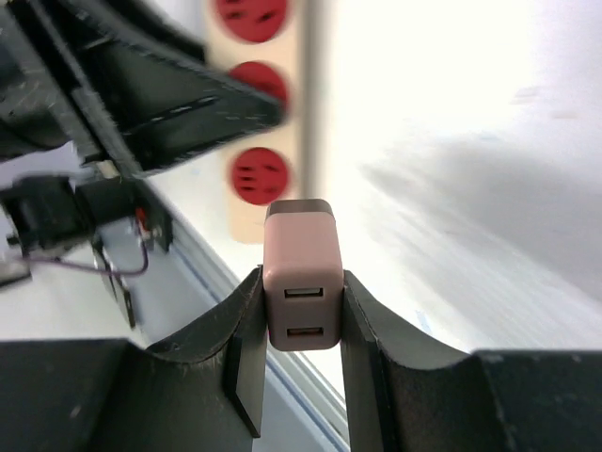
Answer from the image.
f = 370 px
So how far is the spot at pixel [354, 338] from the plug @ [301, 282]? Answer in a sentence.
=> I get 41 mm.
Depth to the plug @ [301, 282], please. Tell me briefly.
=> Approximately 118 mm.
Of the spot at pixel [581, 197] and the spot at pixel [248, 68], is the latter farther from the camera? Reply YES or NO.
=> YES.
